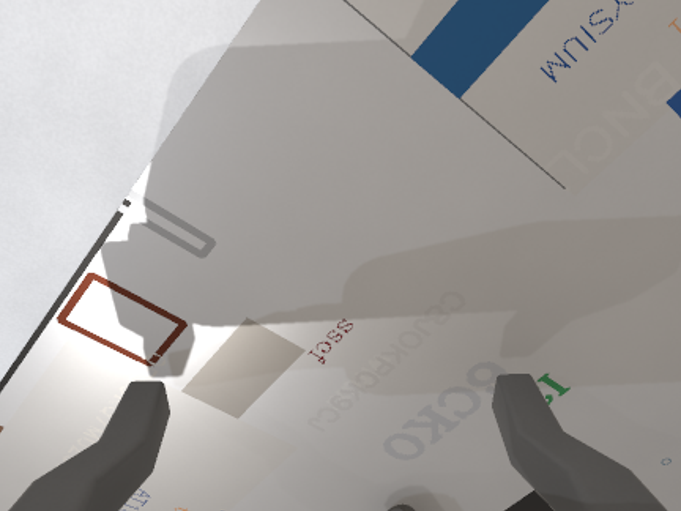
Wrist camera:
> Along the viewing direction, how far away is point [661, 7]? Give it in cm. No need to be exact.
12
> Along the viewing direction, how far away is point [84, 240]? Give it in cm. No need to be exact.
14
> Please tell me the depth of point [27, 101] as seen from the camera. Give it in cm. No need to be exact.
12
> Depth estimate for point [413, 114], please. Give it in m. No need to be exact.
0.12
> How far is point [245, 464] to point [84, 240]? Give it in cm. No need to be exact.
9
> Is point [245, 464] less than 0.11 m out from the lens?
nope
